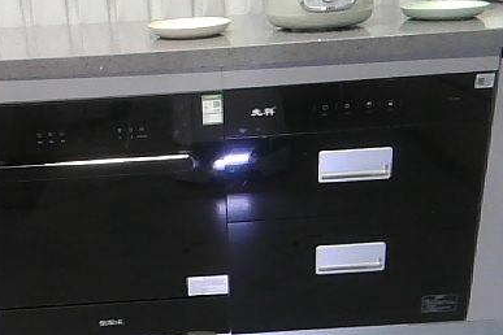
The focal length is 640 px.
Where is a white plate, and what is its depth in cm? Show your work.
Position in the image: (190, 26)
Edges: (150, 27), (225, 27)
Apparent size = 225 − 150 = 75 px
Actual size ≈ 17.6 cm
Depth = focal length × actual size ÷ apparent size = 640 × 17.6 ÷ 75 = 150.2 cm
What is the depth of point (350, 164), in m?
1.450
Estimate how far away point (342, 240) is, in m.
1.528
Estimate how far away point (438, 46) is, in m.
1.339
